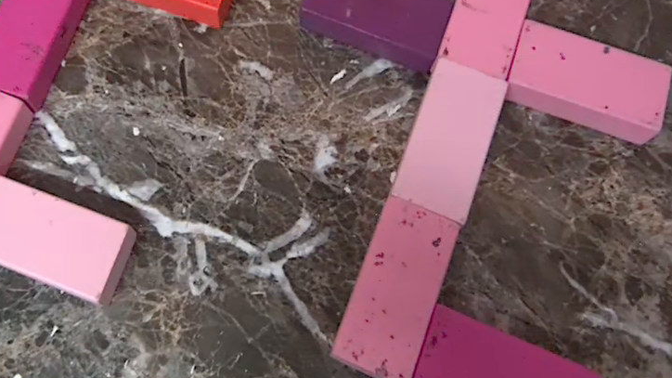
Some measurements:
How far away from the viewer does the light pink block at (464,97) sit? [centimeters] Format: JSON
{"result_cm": 25.2}
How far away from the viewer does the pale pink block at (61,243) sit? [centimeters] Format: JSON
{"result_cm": 23.7}
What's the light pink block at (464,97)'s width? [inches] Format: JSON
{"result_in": 1.2}
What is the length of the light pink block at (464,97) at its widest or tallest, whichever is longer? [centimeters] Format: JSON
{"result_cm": 5.9}
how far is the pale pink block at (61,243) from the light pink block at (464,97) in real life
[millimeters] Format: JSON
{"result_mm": 167}
